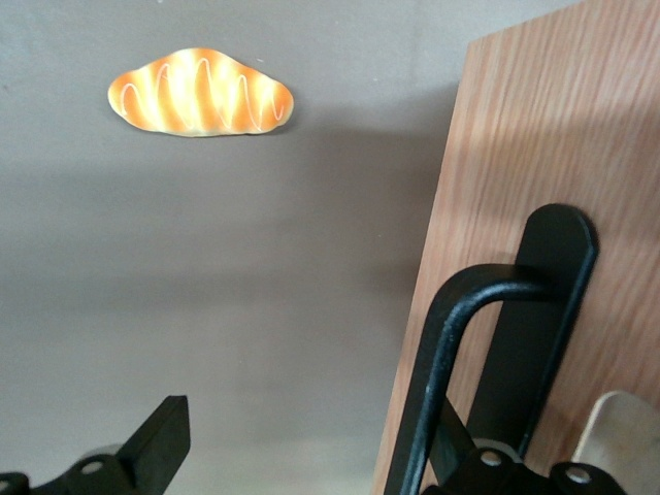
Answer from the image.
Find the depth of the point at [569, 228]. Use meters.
0.123 meters
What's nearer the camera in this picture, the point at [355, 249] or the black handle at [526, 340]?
the black handle at [526, 340]
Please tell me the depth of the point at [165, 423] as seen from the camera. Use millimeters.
127 millimeters
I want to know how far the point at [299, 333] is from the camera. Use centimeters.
40.8 centimeters
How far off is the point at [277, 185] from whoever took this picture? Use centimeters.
35.6 centimeters
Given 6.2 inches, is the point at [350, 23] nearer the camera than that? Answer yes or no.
no
